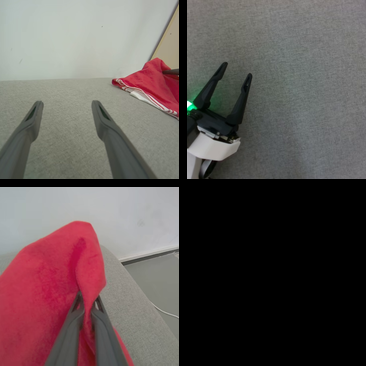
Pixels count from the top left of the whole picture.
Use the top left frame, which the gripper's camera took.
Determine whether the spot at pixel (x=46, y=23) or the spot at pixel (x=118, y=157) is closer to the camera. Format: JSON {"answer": "spot at pixel (x=118, y=157)"}
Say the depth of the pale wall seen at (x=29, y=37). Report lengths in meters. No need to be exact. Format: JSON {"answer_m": 0.36}
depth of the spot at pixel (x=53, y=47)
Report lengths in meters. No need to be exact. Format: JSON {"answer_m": 0.44}
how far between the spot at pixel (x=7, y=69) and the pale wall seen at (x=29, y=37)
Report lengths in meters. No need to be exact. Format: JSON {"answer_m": 0.13}
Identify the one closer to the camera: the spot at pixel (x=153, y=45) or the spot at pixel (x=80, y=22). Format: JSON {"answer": "spot at pixel (x=80, y=22)"}
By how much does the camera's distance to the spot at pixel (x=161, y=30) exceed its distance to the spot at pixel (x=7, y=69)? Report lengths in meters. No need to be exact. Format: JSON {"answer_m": 0.61}
